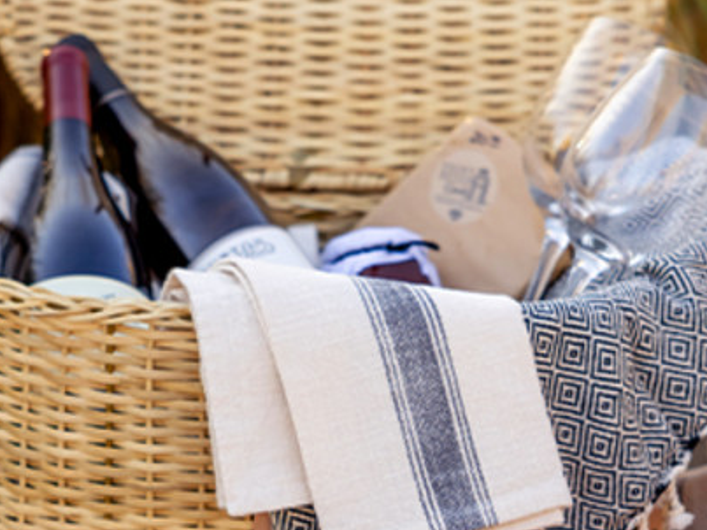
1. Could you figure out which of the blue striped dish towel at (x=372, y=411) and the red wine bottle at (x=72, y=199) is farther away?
The red wine bottle
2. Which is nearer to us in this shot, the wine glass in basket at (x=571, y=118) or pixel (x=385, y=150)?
The wine glass in basket at (x=571, y=118)
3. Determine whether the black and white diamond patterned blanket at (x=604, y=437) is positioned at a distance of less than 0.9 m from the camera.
No
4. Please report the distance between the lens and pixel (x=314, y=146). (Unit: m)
About 1.559 m
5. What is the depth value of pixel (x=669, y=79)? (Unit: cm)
About 129.6 cm
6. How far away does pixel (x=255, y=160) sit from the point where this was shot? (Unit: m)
About 1.558 m
